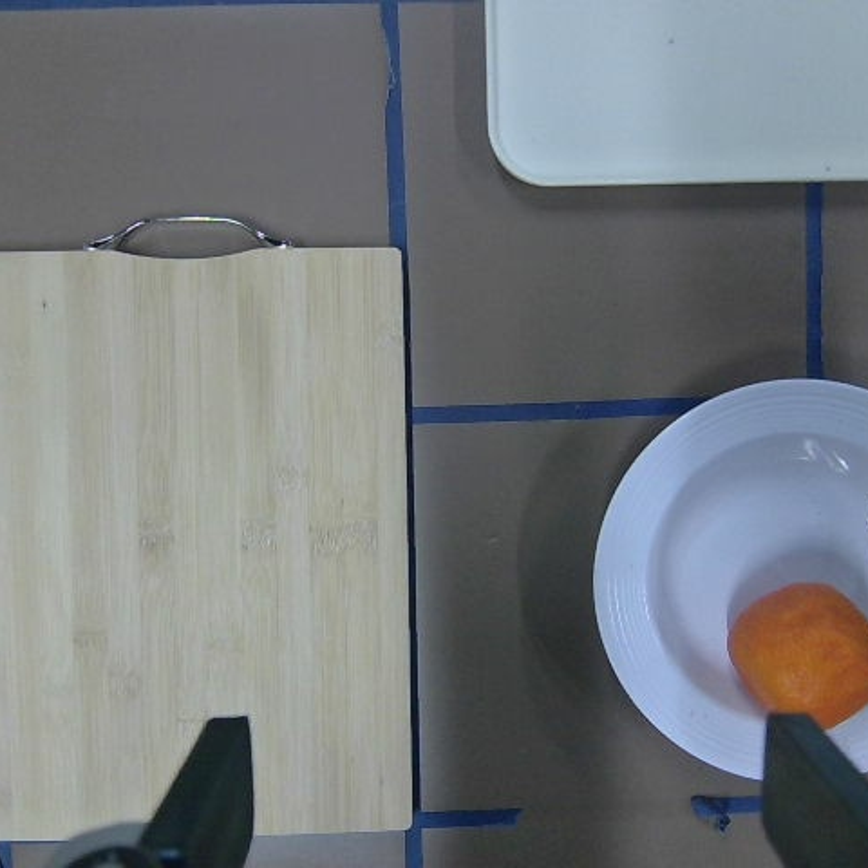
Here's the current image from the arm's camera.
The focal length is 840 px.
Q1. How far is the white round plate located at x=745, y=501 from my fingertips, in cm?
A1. It's 36.1 centimetres.

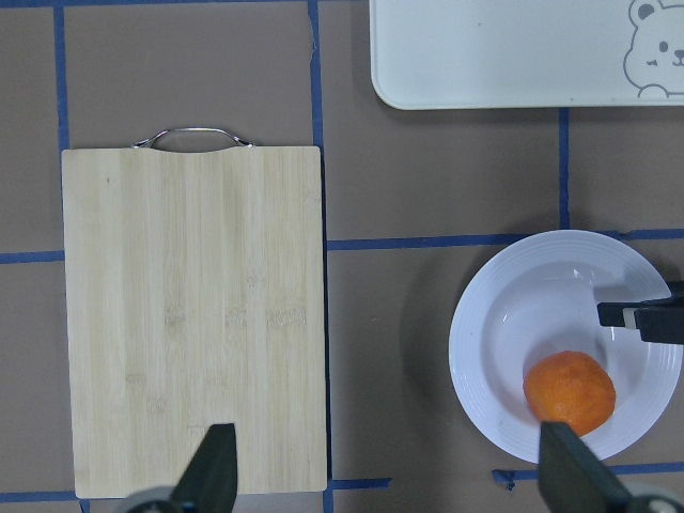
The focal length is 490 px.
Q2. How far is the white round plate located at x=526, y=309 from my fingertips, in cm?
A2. It's 36.4 centimetres.

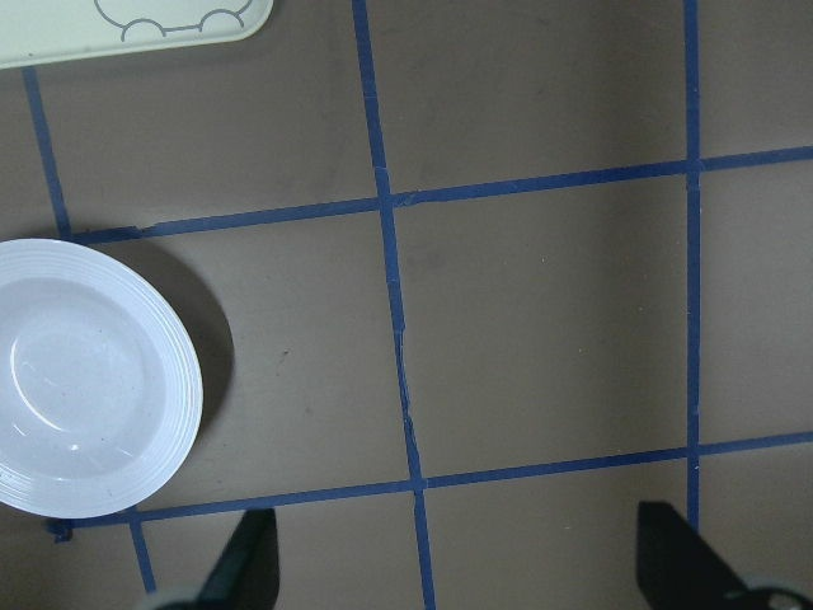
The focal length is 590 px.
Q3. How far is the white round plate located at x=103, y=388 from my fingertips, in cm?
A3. It's 40.4 centimetres.

